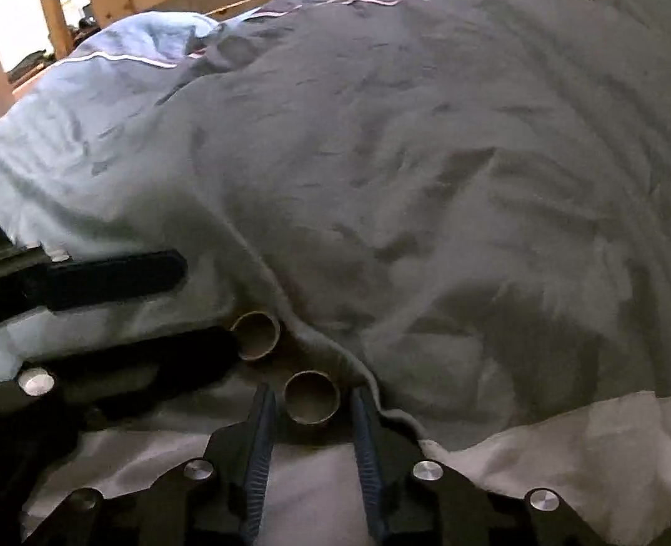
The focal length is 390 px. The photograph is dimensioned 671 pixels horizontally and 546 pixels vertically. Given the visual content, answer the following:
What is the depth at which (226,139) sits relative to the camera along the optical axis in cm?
22.3

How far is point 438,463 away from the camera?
7.7 cm

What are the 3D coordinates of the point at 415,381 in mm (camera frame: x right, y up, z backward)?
(22, -29, -101)

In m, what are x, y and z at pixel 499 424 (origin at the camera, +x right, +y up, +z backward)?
(0.043, -0.038, -0.087)

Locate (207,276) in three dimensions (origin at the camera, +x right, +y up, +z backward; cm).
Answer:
(-5.3, -0.1, -15.5)

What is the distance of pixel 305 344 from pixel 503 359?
65 mm

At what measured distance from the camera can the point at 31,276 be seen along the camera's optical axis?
0.338 ft

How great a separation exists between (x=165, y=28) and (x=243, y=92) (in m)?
0.376

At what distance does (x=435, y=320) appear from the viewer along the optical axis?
0.112 meters

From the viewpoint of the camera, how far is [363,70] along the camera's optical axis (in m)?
0.264

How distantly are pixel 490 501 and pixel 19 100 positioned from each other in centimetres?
66.3

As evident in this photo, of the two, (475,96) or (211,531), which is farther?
(475,96)

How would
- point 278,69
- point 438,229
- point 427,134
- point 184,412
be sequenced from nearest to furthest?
point 184,412
point 438,229
point 427,134
point 278,69

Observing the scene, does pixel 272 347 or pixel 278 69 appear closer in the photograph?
pixel 272 347

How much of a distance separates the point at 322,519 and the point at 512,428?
2.11 inches

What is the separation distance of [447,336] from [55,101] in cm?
52.2

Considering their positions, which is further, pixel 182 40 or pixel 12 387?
pixel 182 40

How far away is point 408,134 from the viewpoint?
0.196 metres

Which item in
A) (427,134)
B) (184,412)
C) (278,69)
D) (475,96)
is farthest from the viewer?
(278,69)

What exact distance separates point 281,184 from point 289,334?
8.1cm

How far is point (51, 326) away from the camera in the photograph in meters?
0.159

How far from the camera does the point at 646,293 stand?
0.102 metres

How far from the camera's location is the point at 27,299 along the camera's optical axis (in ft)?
0.338
